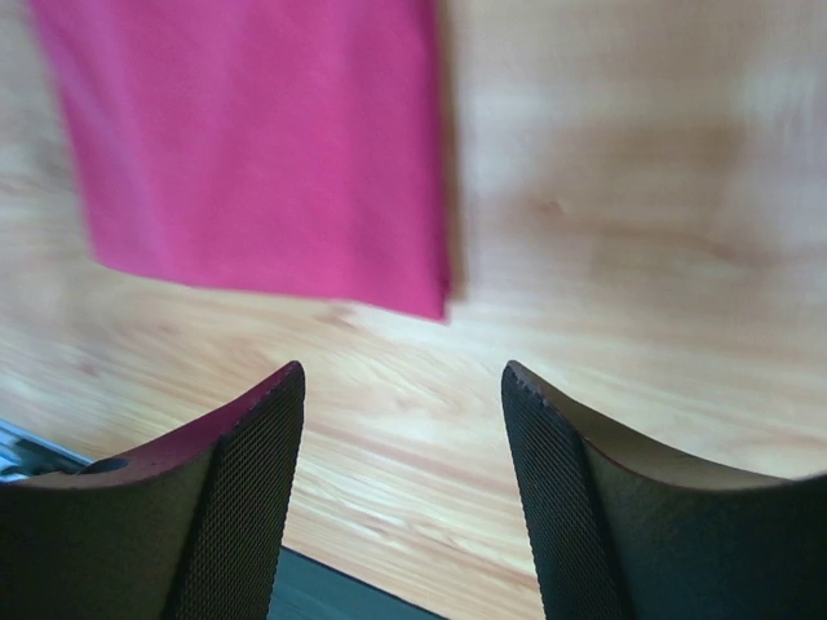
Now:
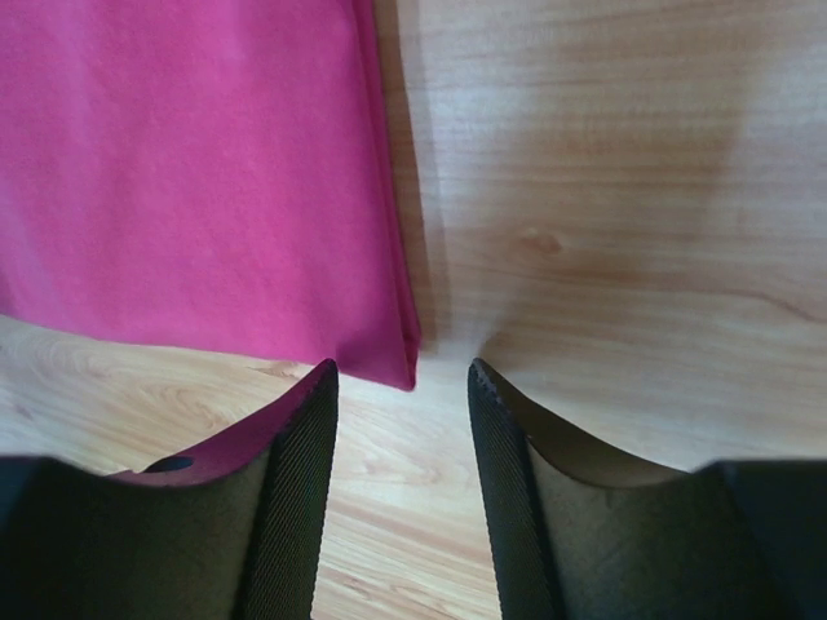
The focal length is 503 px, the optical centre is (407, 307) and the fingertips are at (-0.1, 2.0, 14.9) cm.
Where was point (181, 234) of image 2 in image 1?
[275, 197]
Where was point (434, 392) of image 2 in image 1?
[460, 331]
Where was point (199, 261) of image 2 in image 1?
[287, 218]
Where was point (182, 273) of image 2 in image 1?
[272, 227]
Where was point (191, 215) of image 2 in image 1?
[286, 182]
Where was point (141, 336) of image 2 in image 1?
[229, 281]
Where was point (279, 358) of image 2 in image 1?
[342, 298]
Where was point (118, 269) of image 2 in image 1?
[220, 224]
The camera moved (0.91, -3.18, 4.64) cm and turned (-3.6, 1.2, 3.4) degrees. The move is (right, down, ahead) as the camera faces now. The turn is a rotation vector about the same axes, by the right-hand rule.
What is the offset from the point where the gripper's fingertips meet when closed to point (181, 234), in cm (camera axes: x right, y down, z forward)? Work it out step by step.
Match in image 1: (275, 197)
Lens distortion: small
Without the rotation = (275, 197) rotated by (3.6, -1.2, -3.4) degrees = (254, 171)
Shift in x = 254 − 181 = 73 px
Pixels from centre = 254 − 407 = -153 px
Depth = (focal length × move right − pixels from centre × move ahead) ÷ shift = (503 × 0.91 − (-153) × 4.64) ÷ 73 = (457.73 − (-709.92)) ÷ 73 = 1167.65 ÷ 73 = 16.0 cm
Right of the camera = (x − centre x) × depth ÷ focal length = (181 − 407) × 16.0 ÷ 503 = -7.2 cm
Down from the camera = (y − centre y) × depth ÷ focal length = (234 − 307) × 16.0 ÷ 503 = -2.3 cm
From the fingertips = (right, down, depth) − fingertips = (-7.2, -2.3, 16.0) − (-0.1, 2.0, 14.9) = (-7.1, -4.3, 1.1) cm
If I closed now, would that point be between the fingertips? no
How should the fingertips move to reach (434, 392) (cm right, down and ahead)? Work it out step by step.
Match in image 1: (460, 331)
Lens distortion: small
Without the rotation = (460, 331) rotated by (3.6, -1.2, -3.4) degrees = (450, 297)
Shift in y = 297 − 392 = -95 px
Pixels from centre = 297 − 307 = -10 px
Depth = (focal length × move down − pixels from centre × move ahead) ÷ shift = (503 × (-3.18) − (-10) × 4.64) ÷ (-95) = (-1599.54 − (-46.4)) ÷ (-95) = -1553.14 ÷ (-95) = 16.3 cm
Right of the camera = (x − centre x) × depth ÷ focal length = (434 − 407) × 16.3 ÷ 503 = 0.9 cm
Down from the camera = (y − centre y) × depth ÷ focal length = (392 − 307) × 16.3 ÷ 503 = 2.8 cm
From the fingertips = (right, down, depth) − fingertips = (0.9, 2.8, 16.3) − (-0.1, 2.0, 14.9) = (1.0, 0.8, 1.4) cm
If I closed now, would that point be between the fingertips? maybe
